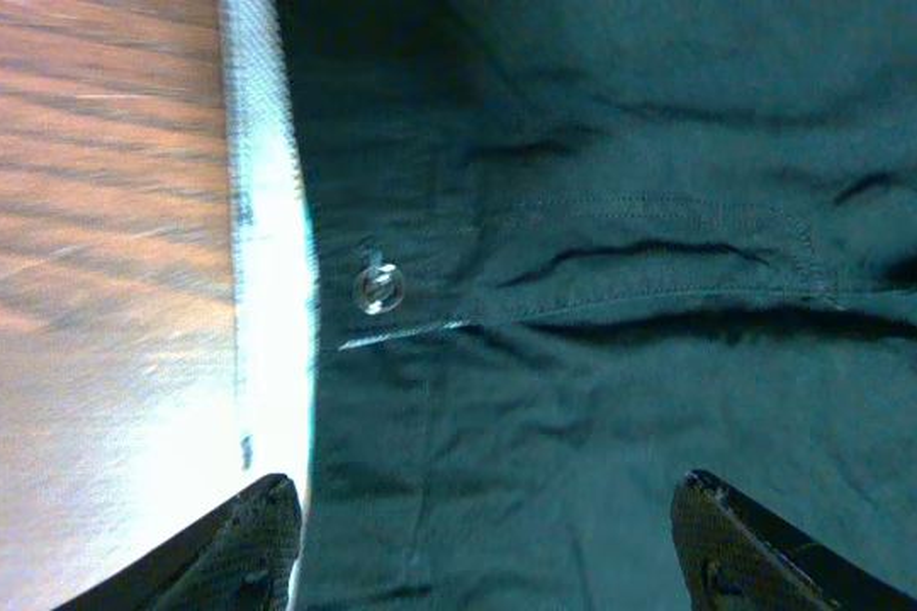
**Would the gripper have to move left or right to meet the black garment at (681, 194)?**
Right

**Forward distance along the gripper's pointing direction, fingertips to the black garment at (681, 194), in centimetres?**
14.3 cm

